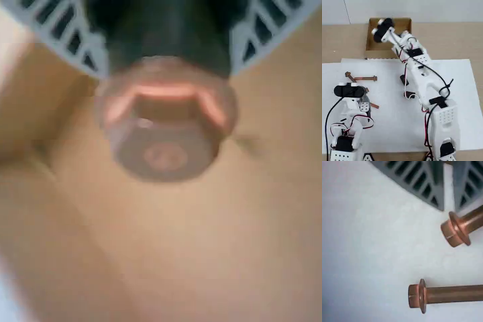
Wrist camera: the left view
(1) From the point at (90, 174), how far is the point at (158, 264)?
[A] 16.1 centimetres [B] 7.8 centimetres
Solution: B
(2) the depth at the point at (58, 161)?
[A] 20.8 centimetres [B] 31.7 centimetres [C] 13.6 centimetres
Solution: A
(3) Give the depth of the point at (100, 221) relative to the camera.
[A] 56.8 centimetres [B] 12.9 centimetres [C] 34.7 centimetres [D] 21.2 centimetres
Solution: D
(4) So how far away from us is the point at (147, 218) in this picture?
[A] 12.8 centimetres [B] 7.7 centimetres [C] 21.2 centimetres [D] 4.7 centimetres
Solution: C
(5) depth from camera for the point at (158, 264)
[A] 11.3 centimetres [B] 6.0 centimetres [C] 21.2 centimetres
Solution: C
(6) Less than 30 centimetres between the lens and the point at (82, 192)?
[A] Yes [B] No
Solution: A
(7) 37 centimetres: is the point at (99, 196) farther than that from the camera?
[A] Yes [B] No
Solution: B
